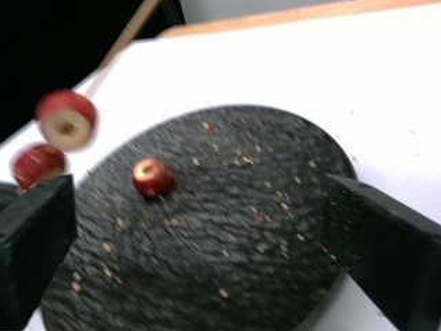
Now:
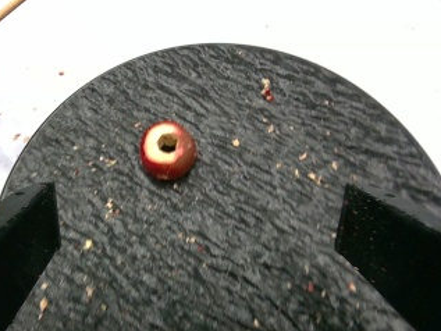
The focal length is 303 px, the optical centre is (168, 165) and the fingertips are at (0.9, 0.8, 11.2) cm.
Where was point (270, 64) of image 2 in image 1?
[207, 115]
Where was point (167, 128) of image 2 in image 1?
[147, 161]
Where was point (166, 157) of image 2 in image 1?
[147, 176]
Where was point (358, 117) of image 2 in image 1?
[264, 120]
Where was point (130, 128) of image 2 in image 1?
[129, 177]
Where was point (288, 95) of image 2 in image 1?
[221, 126]
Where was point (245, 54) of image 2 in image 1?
[191, 117]
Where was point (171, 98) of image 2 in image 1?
[152, 154]
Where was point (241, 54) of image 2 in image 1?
[189, 118]
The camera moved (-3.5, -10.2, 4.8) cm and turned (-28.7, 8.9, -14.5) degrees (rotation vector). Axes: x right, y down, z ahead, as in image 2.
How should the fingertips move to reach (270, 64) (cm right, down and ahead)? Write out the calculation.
Match in image 1: (207, 115)
Lens distortion: small
Without the rotation = (207, 115) rotated by (28.7, -8.9, 14.5) degrees = (199, -59)
Shift in y = -59 - 64 = -123 px
Pixels from centre = -59 - 165 = -224 px
Depth = (focal length · move down - pixels from centre · move ahead) / shift = (303 · (-10.2) - (-224) · 4.8) / (-123) = (-3090.6 - (-1075.2)) / (-123) = -2015.4 / (-123) = 16.4 cm
Right of the camera = (x - centre x) · depth / focal length = (270 - 168) · 16.4 / 303 = 5.5 cm
Down from the camera = (y - centre y) · depth / focal length = (64 - 165) · 16.4 / 303 = -5.5 cm
From the fingertips = (right, down, depth) - fingertips = (5.5, -5.5, 16.4) - (0.9, 0.8, 11.2) = (4.6, -6.3, 5.2) cm
If I closed now, would that point be between the fingertips? no
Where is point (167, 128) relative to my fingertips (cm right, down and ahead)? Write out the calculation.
Match in image 1: (147, 161)
Lens distortion: small
Without the rotation = (147, 161) rotated by (28.7, -8.9, 14.5) degrees = (115, -20)
Shift in y = -20 - 128 = -148 px
Pixels from centre = -20 - 165 = -185 px
Depth = (focal length · move down - pixels from centre · move ahead) / shift = (303 · (-10.2) - (-185) · 4.8) / (-148) = (-3090.6 - (-888)) / (-148) = -2202.6 / (-148) = 14.9 cm
Right of the camera = (x - centre x) · depth / focal length = (167 - 168) · 14.9 / 303 = 0.0 cm
Down from the camera = (y - centre y) · depth / focal length = (128 - 165) · 14.9 / 303 = -1.8 cm
From the fingertips = (right, down, depth) - fingertips = (0.0, -1.8, 14.9) - (0.9, 0.8, 11.2) = (-0.9, -2.6, 3.7) cm
If I closed now, would that point be between the fingertips? no
